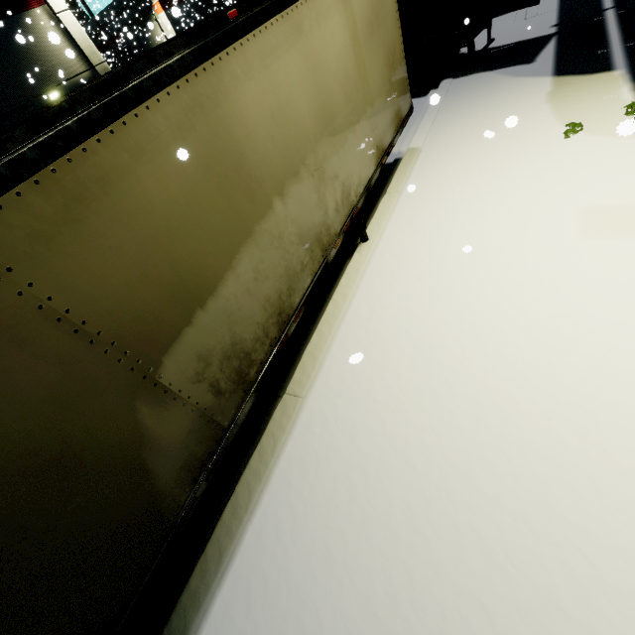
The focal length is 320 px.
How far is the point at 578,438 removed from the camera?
302 cm

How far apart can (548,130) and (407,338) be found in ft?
18.4

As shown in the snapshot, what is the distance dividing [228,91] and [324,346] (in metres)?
3.30

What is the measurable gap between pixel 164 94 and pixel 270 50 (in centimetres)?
154

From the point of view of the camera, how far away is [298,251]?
4.00 metres

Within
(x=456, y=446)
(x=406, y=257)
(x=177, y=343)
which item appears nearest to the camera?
(x=177, y=343)

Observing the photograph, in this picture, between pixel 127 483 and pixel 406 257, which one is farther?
pixel 406 257

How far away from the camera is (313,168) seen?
411 centimetres

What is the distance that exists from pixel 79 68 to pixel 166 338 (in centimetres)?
2590

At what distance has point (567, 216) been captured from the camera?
477 centimetres

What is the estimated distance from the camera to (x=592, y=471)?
2.83 m

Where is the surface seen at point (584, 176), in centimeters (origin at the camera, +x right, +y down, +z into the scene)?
(436, -230, 518)

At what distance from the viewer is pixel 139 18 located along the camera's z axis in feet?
143

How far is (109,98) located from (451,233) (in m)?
4.99

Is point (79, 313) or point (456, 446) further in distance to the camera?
point (456, 446)

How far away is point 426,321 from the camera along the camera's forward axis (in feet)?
14.7

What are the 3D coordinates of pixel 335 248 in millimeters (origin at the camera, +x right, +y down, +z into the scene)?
(274, -1029, 4738)

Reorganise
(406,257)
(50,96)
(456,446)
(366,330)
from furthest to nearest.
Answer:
(50,96), (406,257), (366,330), (456,446)

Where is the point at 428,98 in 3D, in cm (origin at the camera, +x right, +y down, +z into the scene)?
(354, -700, 1016)

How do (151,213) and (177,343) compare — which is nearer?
(151,213)

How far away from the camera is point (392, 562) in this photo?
9.65 ft

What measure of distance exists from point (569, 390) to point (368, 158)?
4452 millimetres

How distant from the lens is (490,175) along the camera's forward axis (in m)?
6.11
